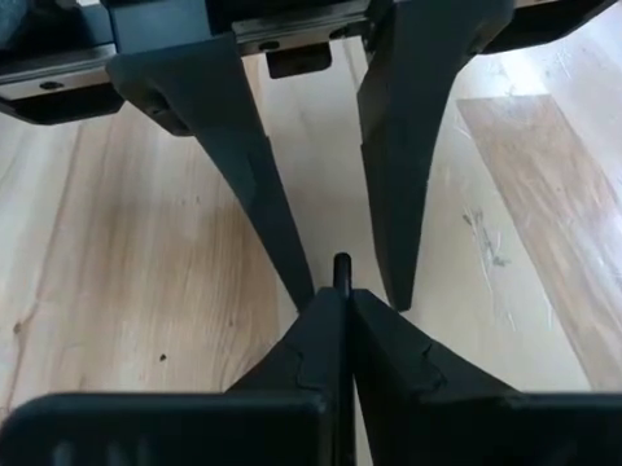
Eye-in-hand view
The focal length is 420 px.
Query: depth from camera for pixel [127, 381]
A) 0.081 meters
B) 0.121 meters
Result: B)
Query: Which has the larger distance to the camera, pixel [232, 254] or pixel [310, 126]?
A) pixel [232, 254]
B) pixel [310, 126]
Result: B)
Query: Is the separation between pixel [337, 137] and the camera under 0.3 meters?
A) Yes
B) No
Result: A)
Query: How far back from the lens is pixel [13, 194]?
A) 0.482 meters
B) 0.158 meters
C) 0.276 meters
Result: B)
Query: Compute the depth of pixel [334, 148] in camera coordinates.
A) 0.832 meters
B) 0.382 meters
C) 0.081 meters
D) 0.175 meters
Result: D)
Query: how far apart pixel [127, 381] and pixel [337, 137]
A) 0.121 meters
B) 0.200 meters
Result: A)
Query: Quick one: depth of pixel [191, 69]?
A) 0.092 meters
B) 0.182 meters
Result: A)
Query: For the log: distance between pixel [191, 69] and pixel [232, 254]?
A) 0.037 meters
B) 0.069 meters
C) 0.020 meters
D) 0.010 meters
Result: B)
